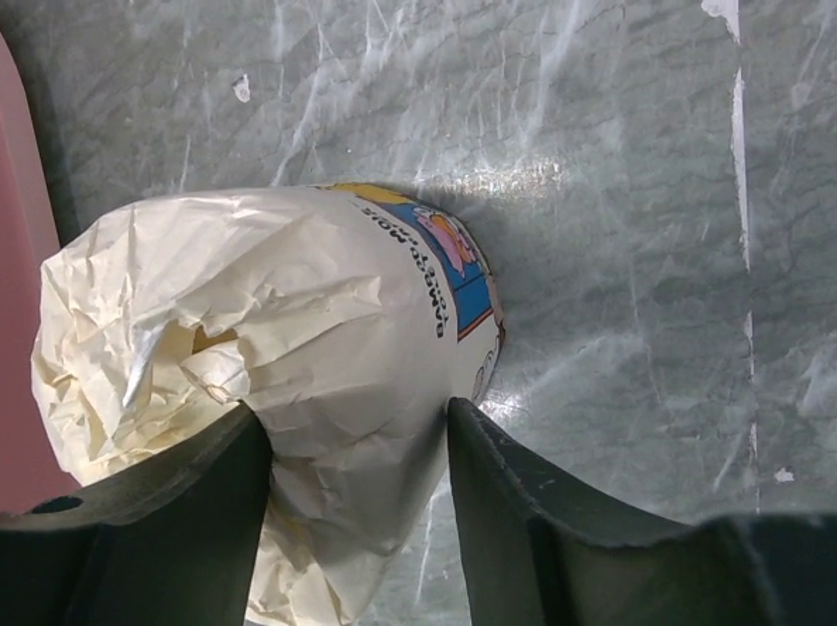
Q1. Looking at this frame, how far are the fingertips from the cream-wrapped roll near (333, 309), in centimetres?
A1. 3.9 cm.

